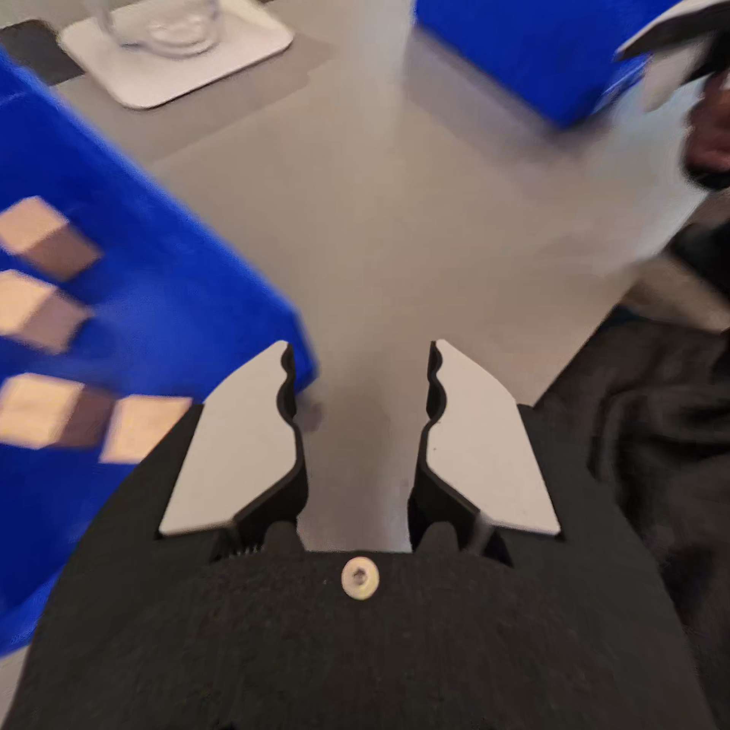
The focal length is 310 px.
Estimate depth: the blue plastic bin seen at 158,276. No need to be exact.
The blue plastic bin seen at 158,276 has a depth from the camera of 10 in.
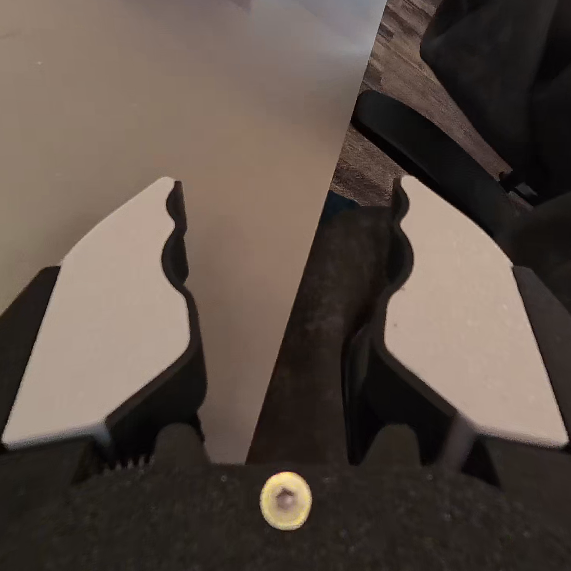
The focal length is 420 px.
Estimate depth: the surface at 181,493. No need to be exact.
The surface at 181,493 has a depth from the camera of 2 in.
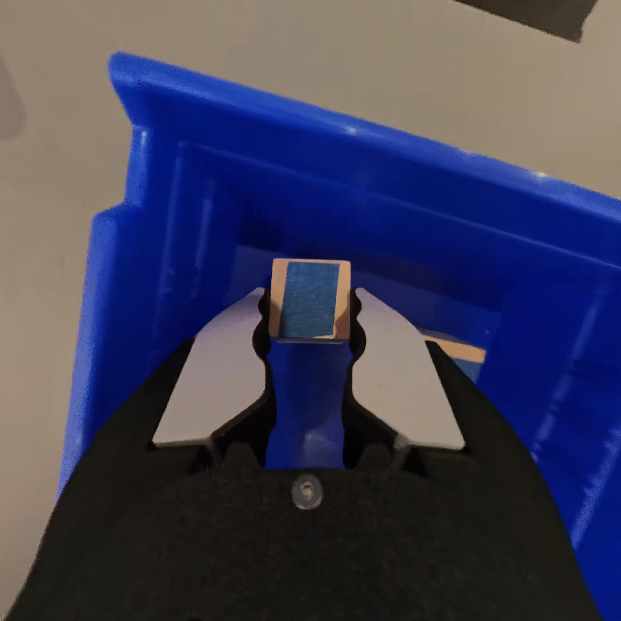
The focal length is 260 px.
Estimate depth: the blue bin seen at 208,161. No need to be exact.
The blue bin seen at 208,161 has a depth from the camera of 4 in.
